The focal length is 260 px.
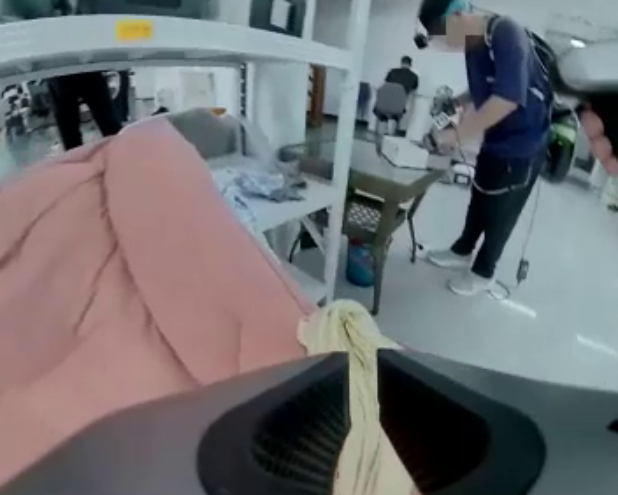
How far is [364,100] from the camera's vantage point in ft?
13.571

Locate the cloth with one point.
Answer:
(364, 457)

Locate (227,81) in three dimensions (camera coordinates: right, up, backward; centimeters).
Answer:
(-42.1, 78.6, -113.4)

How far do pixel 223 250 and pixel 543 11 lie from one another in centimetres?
469.0

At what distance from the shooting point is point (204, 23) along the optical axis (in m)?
0.354

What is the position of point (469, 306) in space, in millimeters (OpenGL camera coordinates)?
(898, -358, -1329)

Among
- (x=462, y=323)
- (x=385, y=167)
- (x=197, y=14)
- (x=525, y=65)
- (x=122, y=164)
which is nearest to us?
(x=122, y=164)

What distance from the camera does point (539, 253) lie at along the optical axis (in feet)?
5.510

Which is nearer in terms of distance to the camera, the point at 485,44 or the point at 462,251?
the point at 485,44

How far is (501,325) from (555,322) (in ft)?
1.289

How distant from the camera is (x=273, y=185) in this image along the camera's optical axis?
0.707m

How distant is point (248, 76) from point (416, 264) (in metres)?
1.470

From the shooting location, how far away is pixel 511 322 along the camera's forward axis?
1.200m

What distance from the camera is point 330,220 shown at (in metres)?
0.946

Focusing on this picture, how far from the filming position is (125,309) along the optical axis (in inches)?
13.13

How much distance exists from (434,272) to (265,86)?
1.435 m

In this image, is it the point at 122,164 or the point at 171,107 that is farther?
the point at 171,107

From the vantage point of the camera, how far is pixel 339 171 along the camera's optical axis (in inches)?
33.34
